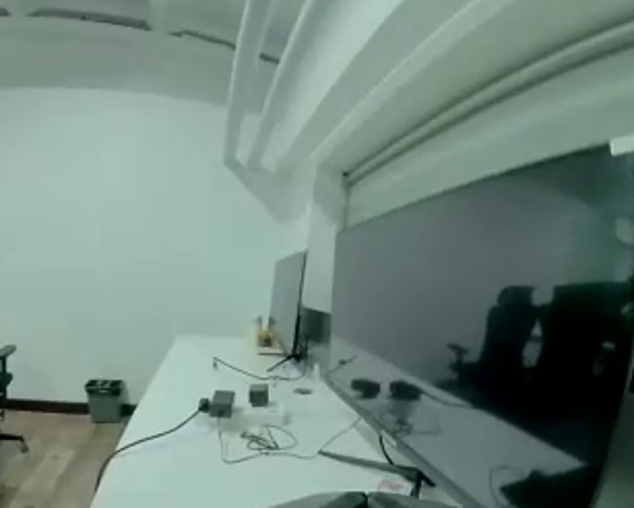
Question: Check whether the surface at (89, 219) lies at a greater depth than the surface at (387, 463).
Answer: yes

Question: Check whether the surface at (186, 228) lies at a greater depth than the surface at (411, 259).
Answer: yes

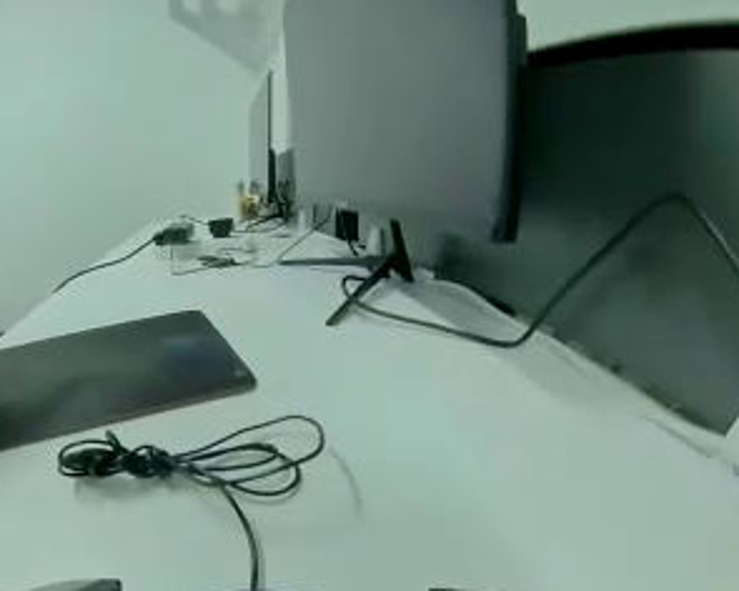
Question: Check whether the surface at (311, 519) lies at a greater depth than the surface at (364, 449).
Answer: no

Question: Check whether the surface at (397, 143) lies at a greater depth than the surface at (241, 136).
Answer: no

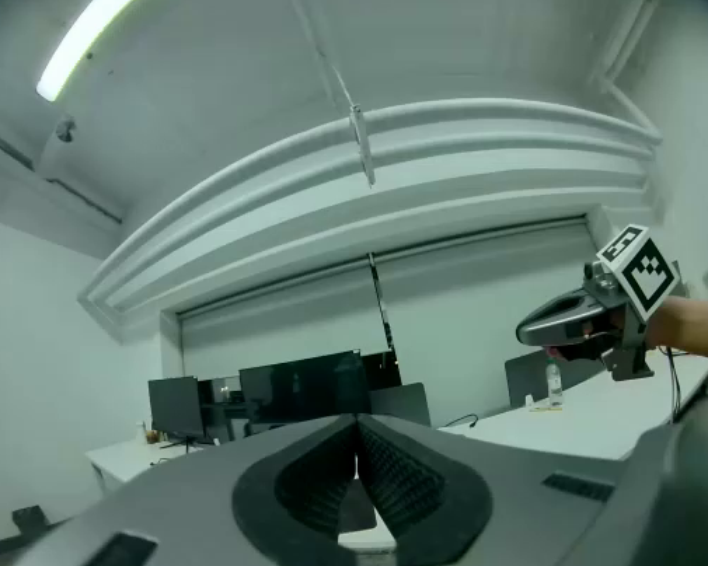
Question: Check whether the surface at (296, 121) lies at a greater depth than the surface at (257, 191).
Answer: yes

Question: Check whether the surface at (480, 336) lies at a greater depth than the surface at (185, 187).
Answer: no

